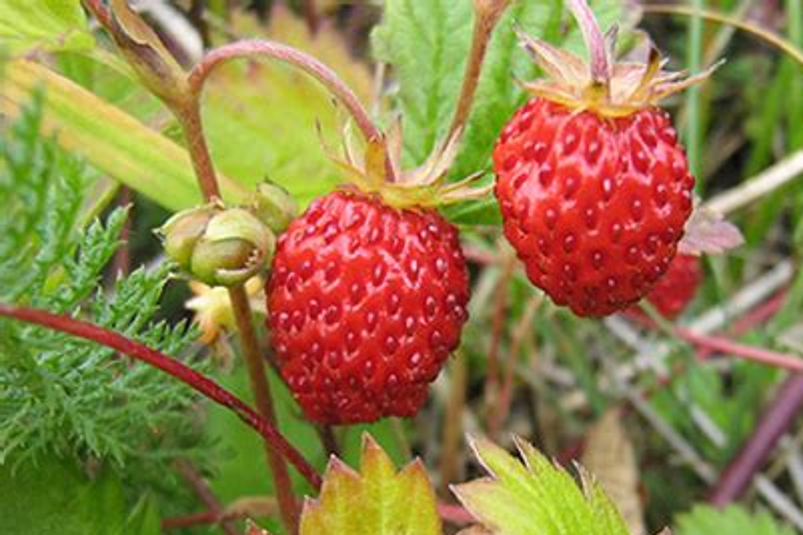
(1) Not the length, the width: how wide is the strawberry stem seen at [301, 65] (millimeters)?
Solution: A grasp on the strawberry stem seen at [301, 65] requires a jaw opening of about 1 millimeter.
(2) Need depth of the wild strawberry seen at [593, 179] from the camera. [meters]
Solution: The range from the camera to the wild strawberry seen at [593, 179] is 0.118 meters.
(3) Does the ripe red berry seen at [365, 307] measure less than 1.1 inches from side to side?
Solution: Yep
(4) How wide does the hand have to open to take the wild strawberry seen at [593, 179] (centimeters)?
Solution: Measured across, the wild strawberry seen at [593, 179] comes to 1.2 centimeters.
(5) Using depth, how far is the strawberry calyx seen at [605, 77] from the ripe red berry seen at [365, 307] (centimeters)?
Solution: In the real scene, the strawberry calyx seen at [605, 77] and the ripe red berry seen at [365, 307] are separated by 2.0 centimeters, point to point.
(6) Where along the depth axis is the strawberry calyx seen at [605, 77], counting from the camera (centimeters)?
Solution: The strawberry calyx seen at [605, 77] appears at a camera distance of 11.9 centimeters.
